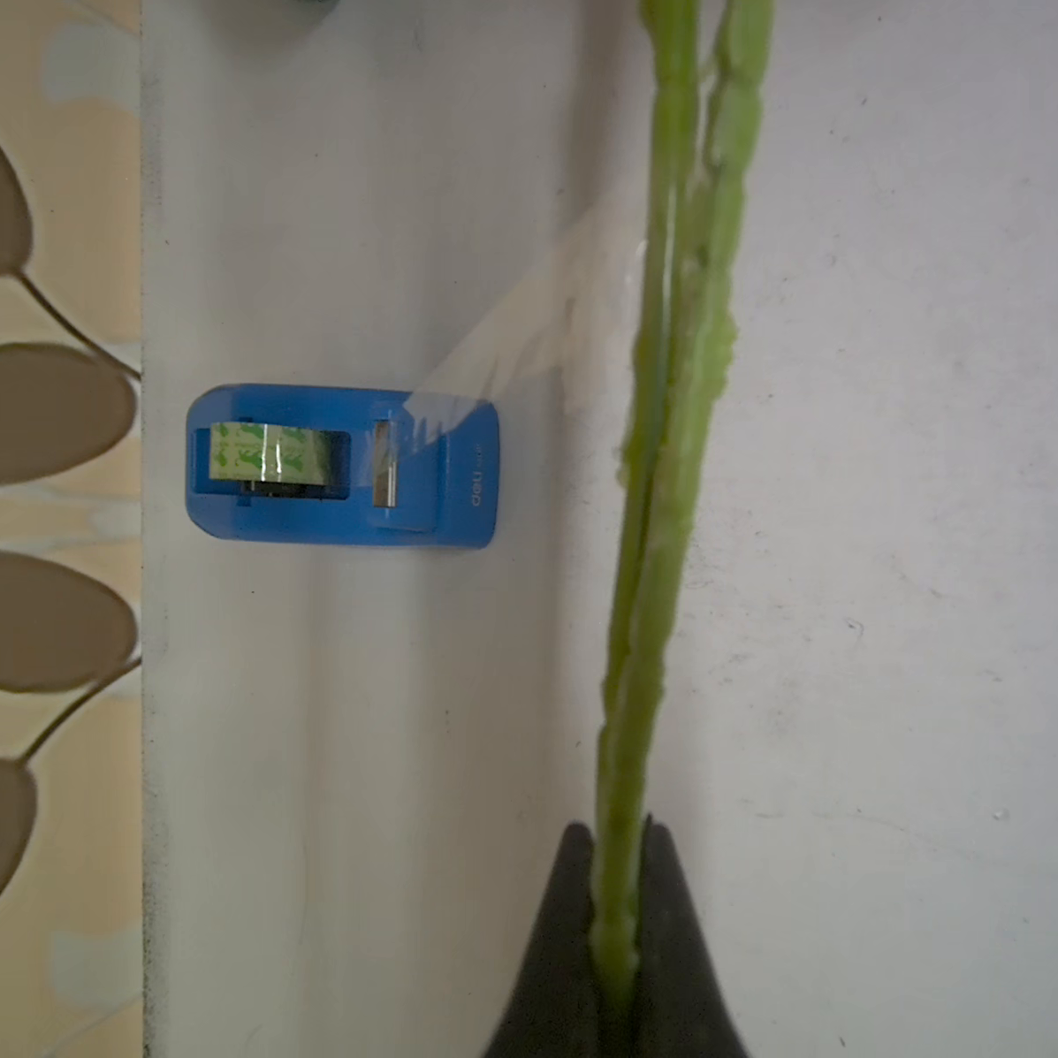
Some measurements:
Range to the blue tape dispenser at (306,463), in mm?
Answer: Approx. 204 mm
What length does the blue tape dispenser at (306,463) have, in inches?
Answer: Approx. 4.6 in
